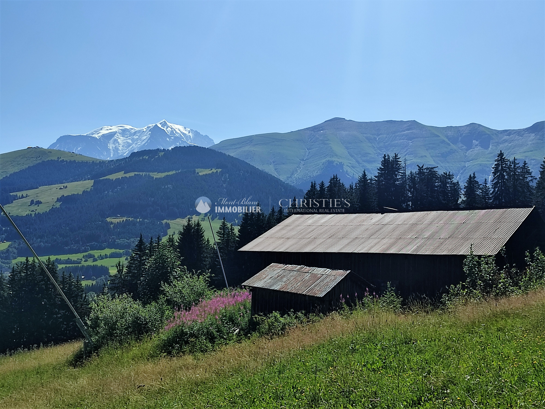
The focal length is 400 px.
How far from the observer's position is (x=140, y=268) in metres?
66.8

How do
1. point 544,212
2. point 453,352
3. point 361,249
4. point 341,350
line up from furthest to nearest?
point 544,212 → point 361,249 → point 341,350 → point 453,352

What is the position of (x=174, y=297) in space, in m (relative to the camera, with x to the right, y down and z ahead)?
(-6.06, 5.74, 24.58)

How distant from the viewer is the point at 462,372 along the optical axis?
7098 millimetres

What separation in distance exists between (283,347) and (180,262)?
186ft

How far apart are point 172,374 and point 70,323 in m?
61.5

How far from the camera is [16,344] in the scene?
6006 centimetres

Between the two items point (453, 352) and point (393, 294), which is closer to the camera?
point (453, 352)

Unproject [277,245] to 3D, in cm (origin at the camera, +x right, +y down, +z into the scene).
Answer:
(38, 286, 2748)

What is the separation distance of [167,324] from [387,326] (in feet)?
40.6

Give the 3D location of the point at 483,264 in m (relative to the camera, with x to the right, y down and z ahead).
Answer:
(7.56, 2.14, 14.24)

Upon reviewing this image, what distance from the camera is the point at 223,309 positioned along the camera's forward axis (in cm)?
1911

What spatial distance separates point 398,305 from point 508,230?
364 inches

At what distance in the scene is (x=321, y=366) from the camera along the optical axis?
8.84 metres

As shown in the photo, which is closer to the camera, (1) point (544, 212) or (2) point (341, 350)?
(2) point (341, 350)

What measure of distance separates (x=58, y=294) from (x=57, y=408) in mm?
60052

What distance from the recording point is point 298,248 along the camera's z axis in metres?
26.1

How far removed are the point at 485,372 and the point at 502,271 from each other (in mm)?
7868

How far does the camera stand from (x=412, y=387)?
6945 millimetres

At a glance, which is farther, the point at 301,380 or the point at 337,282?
the point at 337,282

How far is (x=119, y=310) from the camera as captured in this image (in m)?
21.5

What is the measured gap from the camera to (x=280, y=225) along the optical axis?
32281 millimetres

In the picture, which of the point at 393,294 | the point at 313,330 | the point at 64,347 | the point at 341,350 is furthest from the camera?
the point at 64,347
